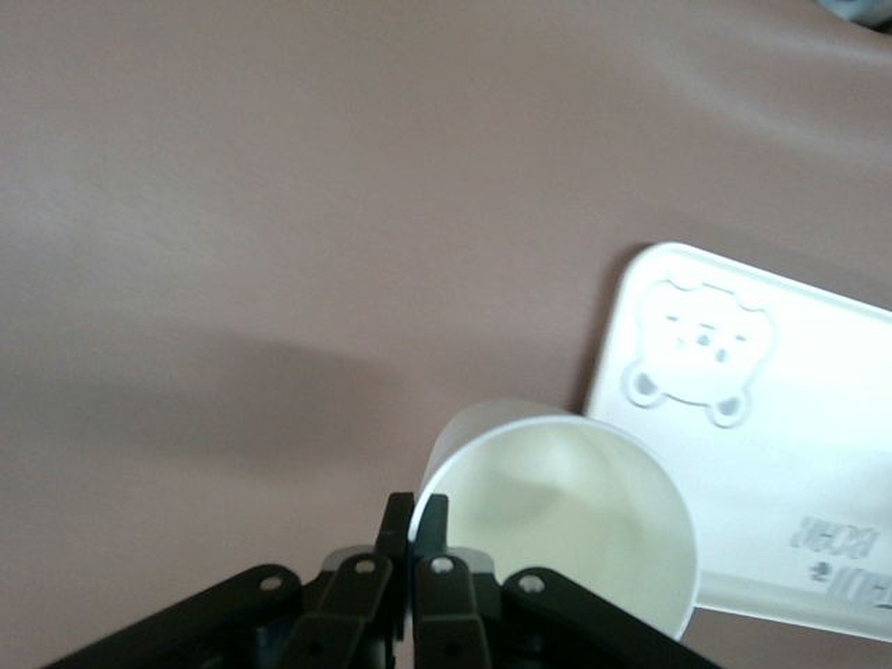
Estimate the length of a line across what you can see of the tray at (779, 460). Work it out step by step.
Real size ≈ 22.2 cm
Edge pixels: (722, 609), (784, 277)
Apparent size = √((784 − 722)² + (609 − 277)²) = 338 px
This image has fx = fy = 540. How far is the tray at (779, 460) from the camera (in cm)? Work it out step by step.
Distance from the camera = focal length × real size / apparent size = 540 × 22.2 / 338 = 35.5 cm
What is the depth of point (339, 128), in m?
0.300
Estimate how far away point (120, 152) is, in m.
0.282
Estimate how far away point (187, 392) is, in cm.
29.7
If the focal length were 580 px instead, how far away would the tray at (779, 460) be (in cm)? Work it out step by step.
Distance from the camera = focal length × real size / apparent size = 580 × 22.2 / 338 = 38.1 cm
